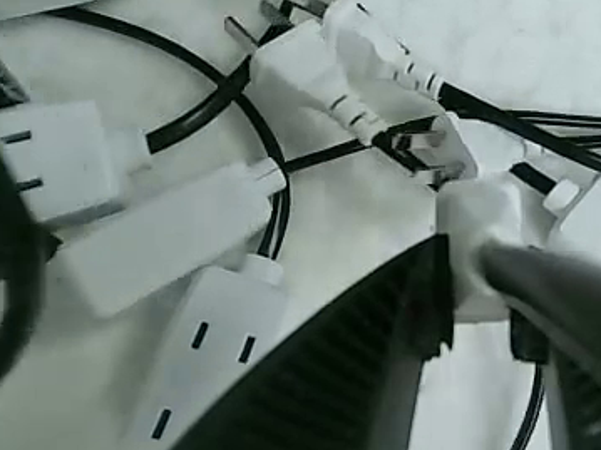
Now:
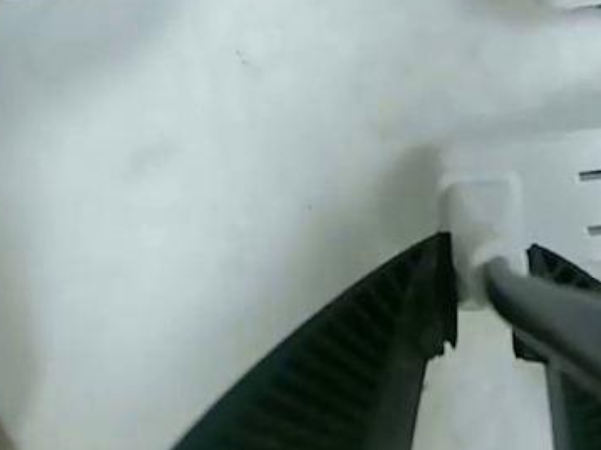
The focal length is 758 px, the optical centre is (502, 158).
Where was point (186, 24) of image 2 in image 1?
out of view
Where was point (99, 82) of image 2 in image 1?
out of view
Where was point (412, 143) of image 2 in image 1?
out of view
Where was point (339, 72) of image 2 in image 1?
out of view
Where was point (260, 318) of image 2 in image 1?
out of view
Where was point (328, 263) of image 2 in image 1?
out of view
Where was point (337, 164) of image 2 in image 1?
out of view
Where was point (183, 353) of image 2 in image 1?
out of view
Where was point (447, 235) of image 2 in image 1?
on the gripper
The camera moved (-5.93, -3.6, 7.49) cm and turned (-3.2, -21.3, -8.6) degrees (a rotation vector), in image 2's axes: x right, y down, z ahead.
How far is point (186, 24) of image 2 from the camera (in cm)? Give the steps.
Same point in image 1: out of view, so can't triangulate
Estimated depth ≈ 20.3 cm
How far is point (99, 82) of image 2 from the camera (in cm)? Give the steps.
Same point in image 1: out of view, so can't triangulate
Estimated depth ≈ 20.0 cm
